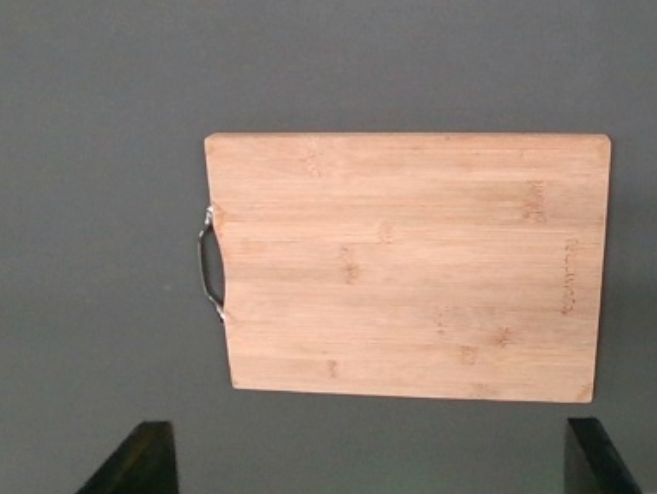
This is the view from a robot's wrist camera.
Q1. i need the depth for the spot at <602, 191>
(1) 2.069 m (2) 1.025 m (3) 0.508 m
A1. (3)

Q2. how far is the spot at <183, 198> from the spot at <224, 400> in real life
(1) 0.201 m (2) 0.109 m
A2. (1)

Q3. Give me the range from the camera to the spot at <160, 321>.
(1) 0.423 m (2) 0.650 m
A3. (2)

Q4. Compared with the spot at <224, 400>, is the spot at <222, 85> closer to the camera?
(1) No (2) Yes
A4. (2)

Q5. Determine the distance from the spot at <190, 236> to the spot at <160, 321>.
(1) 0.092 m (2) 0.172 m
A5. (1)

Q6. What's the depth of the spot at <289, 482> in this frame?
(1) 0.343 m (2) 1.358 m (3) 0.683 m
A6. (3)

